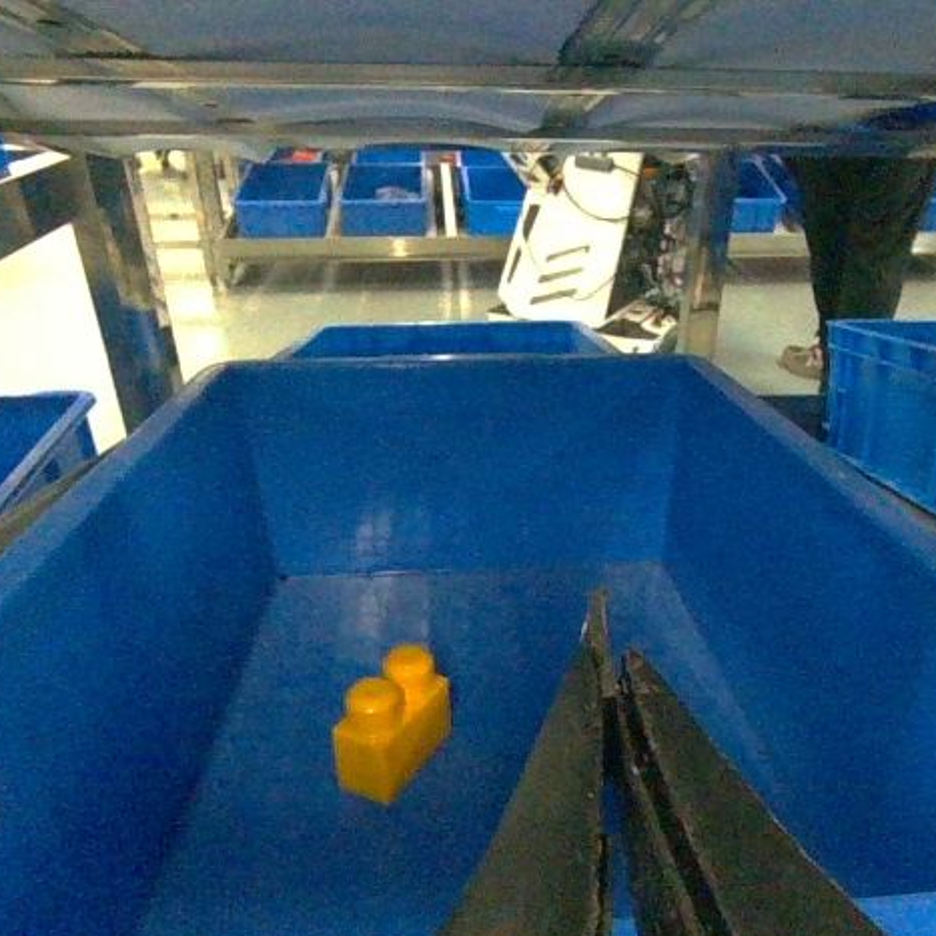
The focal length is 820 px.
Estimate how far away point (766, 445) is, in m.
0.443
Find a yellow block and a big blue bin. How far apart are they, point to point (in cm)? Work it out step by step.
Yellow block: pixel (393, 726), depth ≈ 40.8 cm
Big blue bin: pixel (43, 692), depth ≈ 28.5 cm
Difference across the image ≈ 11.2 cm
Depth difference = 40.8 - 28.5 = 12.3 cm
Total distance = √(difference across the image² + depth difference²) = √(11.2² + 12.3²) = 16.6 cm
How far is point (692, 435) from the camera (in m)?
0.577
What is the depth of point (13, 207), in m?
0.715
